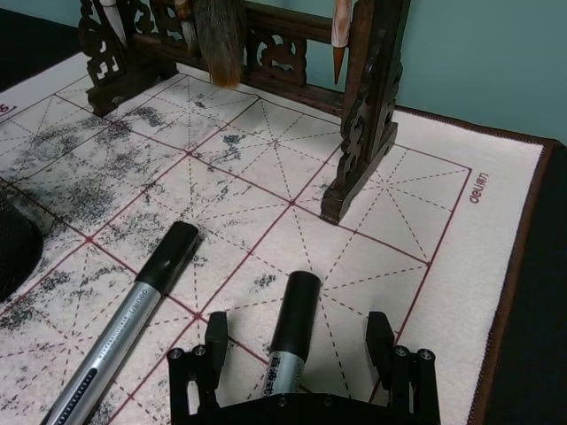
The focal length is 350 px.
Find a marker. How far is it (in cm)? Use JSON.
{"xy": [81, 394], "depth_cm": 16.0}
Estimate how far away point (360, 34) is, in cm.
18.4
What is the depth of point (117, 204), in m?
0.25
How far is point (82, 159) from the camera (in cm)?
28.9
